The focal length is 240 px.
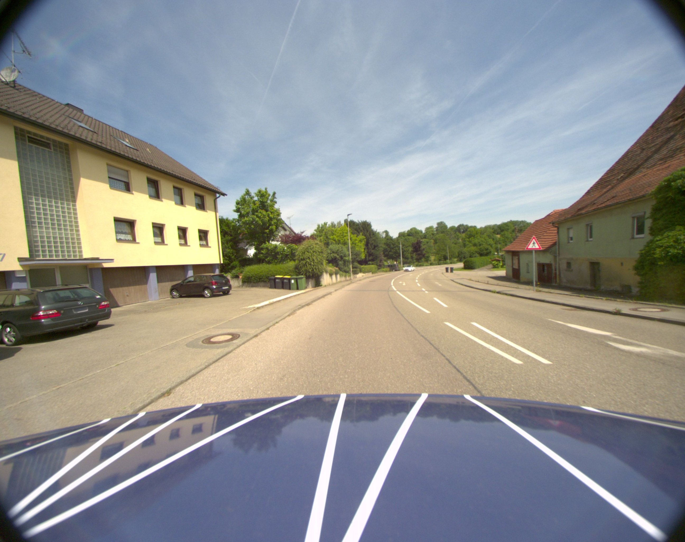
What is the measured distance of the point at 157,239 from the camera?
597 inches

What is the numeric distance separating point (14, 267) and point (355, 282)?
74.6 feet

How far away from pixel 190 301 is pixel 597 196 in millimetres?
27177

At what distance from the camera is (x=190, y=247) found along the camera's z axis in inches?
675

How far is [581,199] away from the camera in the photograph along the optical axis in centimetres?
1847

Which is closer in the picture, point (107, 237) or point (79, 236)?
point (79, 236)

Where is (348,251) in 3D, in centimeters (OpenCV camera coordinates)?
(56, -289, 3156)

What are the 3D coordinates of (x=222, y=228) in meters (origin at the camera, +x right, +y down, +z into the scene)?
(-10.55, -3.90, 20.94)

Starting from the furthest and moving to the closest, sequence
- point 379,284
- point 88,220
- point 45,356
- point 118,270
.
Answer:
point 379,284
point 118,270
point 88,220
point 45,356

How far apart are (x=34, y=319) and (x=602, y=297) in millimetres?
21359

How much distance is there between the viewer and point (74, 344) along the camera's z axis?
658cm

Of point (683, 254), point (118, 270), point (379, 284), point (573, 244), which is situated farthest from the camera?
point (379, 284)

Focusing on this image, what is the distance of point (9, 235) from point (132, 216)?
4.76 m

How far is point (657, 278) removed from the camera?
8234 mm

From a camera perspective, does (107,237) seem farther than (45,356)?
Yes

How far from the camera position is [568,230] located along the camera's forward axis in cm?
1783

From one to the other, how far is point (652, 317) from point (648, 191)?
26.8 feet

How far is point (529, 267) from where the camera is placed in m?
25.2

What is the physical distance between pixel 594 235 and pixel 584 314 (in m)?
10.00

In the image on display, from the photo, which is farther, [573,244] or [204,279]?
[573,244]

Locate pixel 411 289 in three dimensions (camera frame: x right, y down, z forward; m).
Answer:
(5.31, 1.26, 18.77)

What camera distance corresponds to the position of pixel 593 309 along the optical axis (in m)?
8.69

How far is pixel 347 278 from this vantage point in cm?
3019
